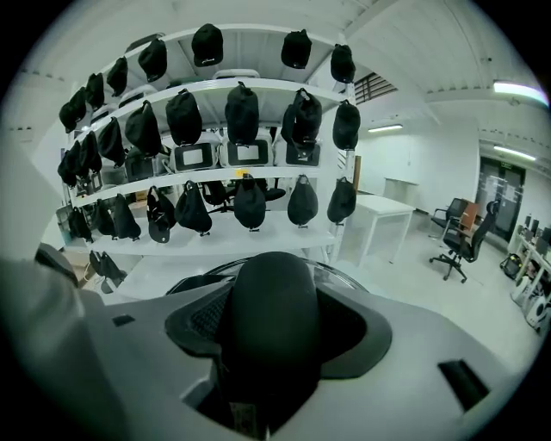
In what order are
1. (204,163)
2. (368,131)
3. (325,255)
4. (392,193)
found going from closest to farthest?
1. (204,163)
2. (325,255)
3. (392,193)
4. (368,131)

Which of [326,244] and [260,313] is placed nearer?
[260,313]

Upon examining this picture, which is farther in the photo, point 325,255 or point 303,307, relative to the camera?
point 325,255

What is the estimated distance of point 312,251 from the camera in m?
1.35

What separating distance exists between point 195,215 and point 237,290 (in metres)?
0.51

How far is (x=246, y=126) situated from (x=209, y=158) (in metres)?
0.36

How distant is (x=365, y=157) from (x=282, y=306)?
5.16 m

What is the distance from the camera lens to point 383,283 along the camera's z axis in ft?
3.51

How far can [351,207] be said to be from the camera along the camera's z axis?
2.063ft

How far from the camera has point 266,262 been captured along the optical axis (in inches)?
4.23

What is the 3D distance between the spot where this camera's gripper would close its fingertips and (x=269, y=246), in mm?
615

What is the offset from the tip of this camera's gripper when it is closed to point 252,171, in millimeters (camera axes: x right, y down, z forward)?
(-84, -269, 451)

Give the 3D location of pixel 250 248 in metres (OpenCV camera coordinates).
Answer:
(-0.122, 0.157, 0.702)

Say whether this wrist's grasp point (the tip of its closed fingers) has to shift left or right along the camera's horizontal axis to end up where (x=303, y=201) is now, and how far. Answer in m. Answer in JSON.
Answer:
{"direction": "right", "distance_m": 0.146}

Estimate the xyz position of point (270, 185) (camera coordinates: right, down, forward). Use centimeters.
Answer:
(-3.5, -52.3, 193.3)

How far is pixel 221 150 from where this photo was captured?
2.178ft

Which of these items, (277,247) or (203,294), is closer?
(203,294)

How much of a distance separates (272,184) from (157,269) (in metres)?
1.81

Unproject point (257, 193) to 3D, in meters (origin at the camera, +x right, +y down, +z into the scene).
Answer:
(-0.066, -0.115, 0.551)

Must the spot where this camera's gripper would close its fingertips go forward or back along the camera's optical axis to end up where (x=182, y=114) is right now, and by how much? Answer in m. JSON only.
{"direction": "forward", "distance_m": 0.241}

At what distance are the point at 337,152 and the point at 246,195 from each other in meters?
0.64

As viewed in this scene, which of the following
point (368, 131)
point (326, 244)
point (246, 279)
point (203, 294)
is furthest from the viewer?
point (368, 131)

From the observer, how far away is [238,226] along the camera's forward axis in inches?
35.71

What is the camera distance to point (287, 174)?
59.0 cm

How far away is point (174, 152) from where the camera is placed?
0.61m

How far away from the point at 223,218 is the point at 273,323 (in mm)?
1045

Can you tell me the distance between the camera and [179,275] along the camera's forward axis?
1.00 meters
